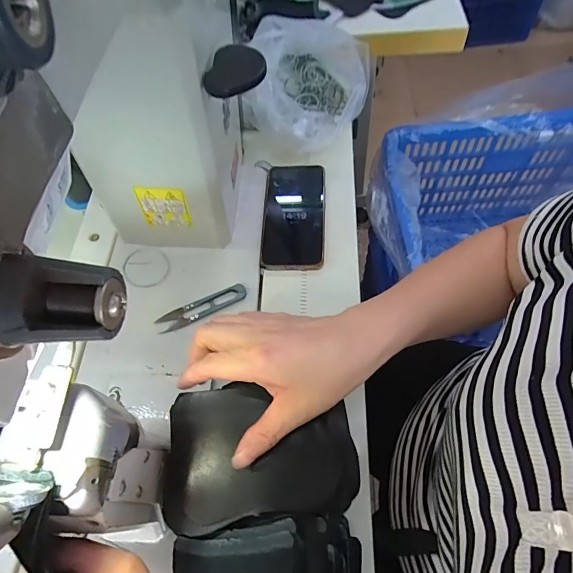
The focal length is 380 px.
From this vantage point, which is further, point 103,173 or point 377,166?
point 377,166

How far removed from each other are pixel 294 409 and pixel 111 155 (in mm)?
273

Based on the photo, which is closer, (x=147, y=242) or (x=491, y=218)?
(x=147, y=242)

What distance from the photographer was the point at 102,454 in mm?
200

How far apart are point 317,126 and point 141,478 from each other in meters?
0.448

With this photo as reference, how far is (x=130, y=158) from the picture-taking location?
13.80 inches

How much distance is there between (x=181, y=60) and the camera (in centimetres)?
27.0

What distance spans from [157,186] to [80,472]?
0.268 meters

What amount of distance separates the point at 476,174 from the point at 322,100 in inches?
21.24

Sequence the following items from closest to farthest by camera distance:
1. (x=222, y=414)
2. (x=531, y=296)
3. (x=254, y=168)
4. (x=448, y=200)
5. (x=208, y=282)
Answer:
(x=531, y=296)
(x=222, y=414)
(x=208, y=282)
(x=254, y=168)
(x=448, y=200)

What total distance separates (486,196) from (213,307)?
85.8 cm

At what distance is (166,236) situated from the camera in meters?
0.445

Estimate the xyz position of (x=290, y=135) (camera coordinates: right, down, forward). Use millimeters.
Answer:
(5, -196, 500)

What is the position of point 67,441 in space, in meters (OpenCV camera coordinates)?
(-0.114, 0.081, 0.198)

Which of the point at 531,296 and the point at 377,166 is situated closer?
the point at 531,296

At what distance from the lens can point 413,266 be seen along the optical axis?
24.90 inches

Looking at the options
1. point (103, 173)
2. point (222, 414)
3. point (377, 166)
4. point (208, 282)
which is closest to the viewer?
point (222, 414)

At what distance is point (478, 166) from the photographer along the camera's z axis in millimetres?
890

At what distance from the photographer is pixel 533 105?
0.761 meters

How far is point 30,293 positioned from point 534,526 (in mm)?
235

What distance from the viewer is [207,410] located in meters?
0.306

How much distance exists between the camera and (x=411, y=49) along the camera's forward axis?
0.639 metres

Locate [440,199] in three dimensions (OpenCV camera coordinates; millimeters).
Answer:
(396, -223, 973)
